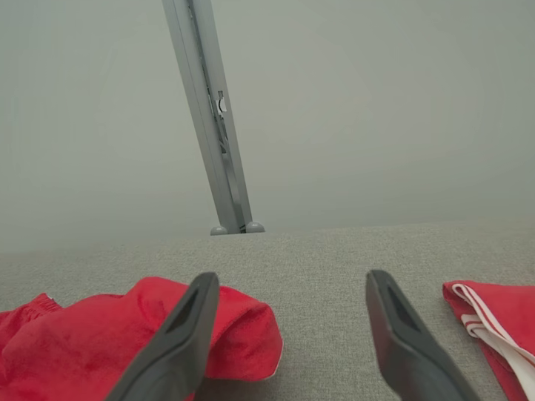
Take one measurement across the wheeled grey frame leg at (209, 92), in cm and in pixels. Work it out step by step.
Actual span ~ 7.4 cm
Opposite edges: (187, 97), (227, 88)
Span in the image = sqrt((227 - 187)**2 + (97 - 88)**2) = 41 px
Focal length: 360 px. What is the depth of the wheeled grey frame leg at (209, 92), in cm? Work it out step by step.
Depth = focal length * actual span / span in the image = 360 * 7.4 / 41 = 65.0 cm
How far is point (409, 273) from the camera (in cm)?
34.3
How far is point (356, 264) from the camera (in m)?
0.367
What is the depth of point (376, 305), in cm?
9.5
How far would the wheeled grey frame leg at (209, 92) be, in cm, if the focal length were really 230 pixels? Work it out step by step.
Depth = focal length * actual span / span in the image = 230 * 7.4 / 41 = 41.5 cm
